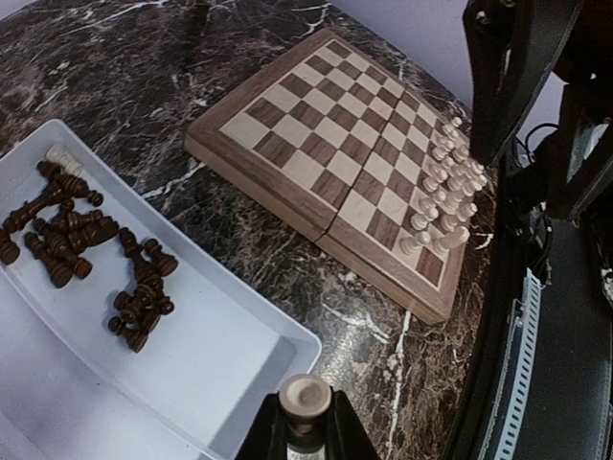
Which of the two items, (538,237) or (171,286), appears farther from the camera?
(538,237)

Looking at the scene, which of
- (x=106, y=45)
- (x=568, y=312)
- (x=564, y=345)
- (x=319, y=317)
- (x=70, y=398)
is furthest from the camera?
(x=568, y=312)

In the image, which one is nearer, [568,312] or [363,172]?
[363,172]

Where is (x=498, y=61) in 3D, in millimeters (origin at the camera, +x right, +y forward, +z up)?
(84, 108, 71)

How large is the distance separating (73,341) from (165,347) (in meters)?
0.066

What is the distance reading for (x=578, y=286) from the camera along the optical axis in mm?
462

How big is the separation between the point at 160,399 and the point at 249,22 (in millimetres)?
447

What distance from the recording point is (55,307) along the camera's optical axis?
17.9cm

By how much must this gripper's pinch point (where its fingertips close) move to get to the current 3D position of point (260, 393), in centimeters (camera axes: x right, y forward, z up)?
(-3.0, 12.0, -6.1)

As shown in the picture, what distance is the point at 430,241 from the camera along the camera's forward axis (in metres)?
0.304

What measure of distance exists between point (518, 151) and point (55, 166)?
733mm

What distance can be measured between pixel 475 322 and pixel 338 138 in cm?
24.9

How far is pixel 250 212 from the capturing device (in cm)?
27.1

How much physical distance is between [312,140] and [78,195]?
8.18 inches

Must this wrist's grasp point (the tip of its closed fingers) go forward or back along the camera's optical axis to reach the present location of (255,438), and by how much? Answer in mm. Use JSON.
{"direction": "back", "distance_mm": 26}

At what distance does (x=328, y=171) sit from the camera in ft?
0.944

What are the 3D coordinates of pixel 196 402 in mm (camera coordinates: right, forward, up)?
(-68, 194, -115)

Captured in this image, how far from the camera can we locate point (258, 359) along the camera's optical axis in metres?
0.222

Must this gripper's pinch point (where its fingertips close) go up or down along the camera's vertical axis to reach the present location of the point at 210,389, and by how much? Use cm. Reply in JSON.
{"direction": "down", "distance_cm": 5.3}

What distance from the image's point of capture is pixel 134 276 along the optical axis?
0.203 metres

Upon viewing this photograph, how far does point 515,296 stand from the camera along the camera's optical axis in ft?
1.207

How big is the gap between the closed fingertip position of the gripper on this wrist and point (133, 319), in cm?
14.0

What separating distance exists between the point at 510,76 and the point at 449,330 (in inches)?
10.99

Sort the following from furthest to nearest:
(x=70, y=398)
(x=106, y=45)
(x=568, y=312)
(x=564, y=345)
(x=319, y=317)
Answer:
(x=568, y=312) > (x=564, y=345) > (x=106, y=45) > (x=319, y=317) > (x=70, y=398)

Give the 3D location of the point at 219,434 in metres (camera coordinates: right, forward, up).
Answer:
(-0.053, 0.190, -0.138)

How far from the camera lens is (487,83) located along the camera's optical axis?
0.350ft

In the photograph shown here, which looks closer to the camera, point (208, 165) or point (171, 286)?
point (171, 286)
